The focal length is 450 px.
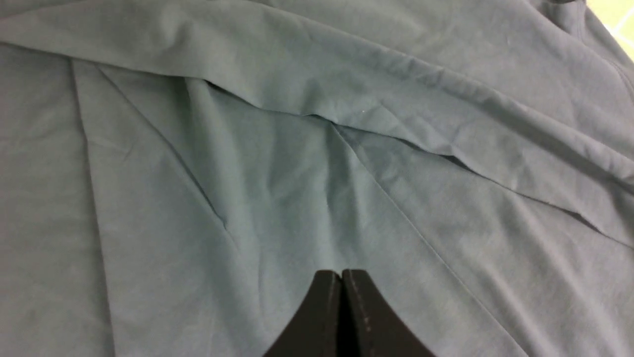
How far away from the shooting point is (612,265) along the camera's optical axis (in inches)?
10.33

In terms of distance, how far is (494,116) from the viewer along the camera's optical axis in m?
0.282

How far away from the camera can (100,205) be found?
9.62 inches

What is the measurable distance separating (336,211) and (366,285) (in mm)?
151

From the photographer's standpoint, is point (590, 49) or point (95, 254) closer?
point (95, 254)

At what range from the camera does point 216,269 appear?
0.239 metres

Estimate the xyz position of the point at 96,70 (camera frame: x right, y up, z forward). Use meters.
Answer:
(-0.135, 0.068, 0.266)

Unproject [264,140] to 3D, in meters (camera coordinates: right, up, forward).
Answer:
(-0.037, 0.027, 0.264)

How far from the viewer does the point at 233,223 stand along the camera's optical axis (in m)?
0.246

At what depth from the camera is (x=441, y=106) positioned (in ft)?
0.916

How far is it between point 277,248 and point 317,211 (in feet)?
0.101

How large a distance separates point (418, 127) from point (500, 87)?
0.063 meters

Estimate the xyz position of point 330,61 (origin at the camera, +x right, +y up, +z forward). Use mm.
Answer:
(3, 78, 280)

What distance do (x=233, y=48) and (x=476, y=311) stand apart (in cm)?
21.6

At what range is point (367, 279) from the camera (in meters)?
0.109

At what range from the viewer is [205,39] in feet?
0.948

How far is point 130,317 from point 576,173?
268 mm

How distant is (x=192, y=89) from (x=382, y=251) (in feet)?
0.476

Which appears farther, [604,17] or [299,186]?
[604,17]

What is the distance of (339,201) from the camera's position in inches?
10.14
